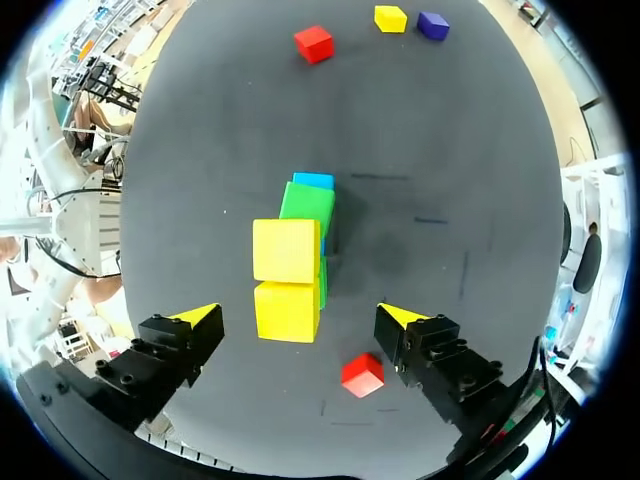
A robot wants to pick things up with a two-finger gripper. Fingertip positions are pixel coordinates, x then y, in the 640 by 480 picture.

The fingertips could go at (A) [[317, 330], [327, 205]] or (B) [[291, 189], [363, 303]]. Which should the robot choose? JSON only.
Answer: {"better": "A", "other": "slips"}

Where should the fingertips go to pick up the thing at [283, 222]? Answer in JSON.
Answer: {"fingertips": [[257, 217], [337, 321]]}

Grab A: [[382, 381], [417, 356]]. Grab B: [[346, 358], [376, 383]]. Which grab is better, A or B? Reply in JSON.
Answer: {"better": "B", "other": "slips"}

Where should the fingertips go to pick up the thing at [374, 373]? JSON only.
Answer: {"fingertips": [[334, 385], [401, 363]]}

